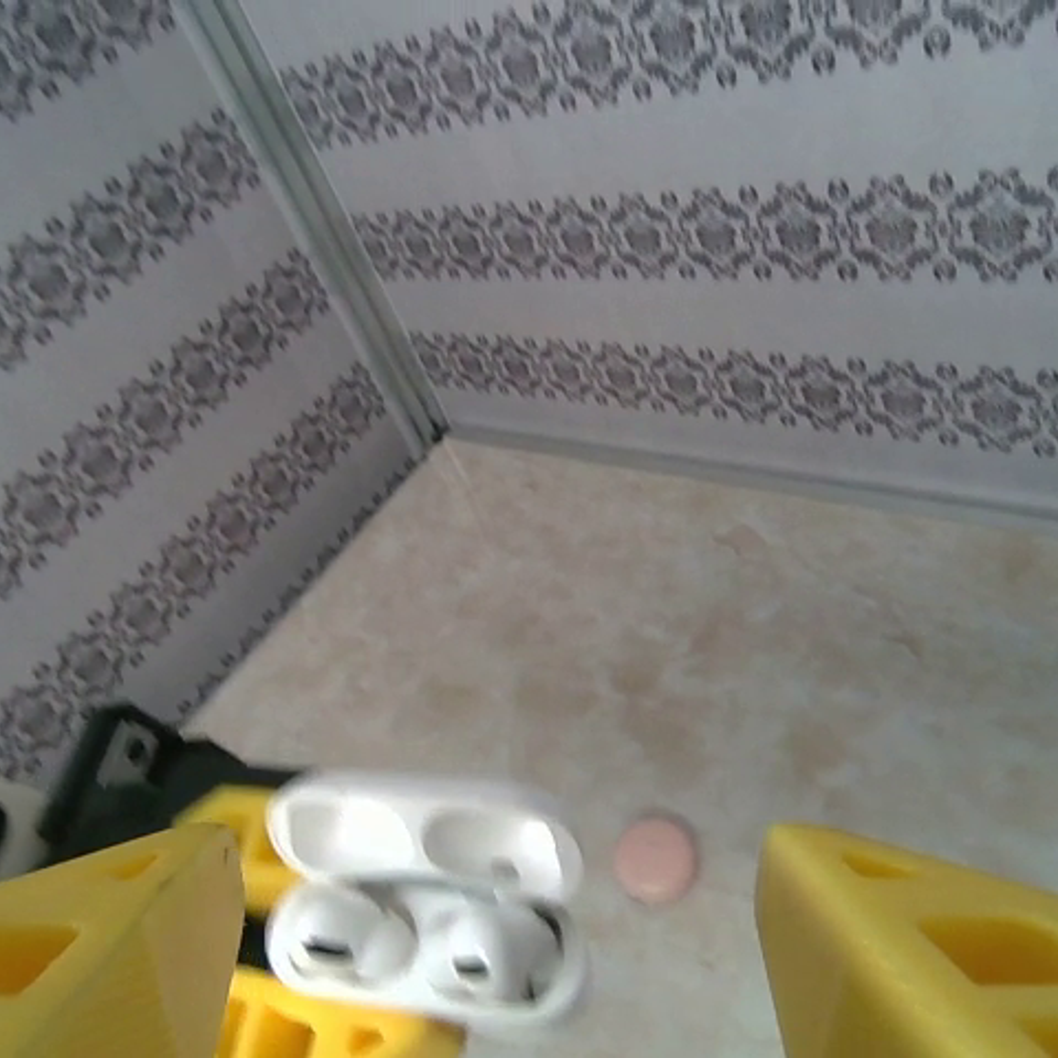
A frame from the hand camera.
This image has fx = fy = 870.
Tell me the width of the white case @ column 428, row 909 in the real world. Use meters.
0.052 m
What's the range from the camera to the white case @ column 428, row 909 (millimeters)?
158 mm
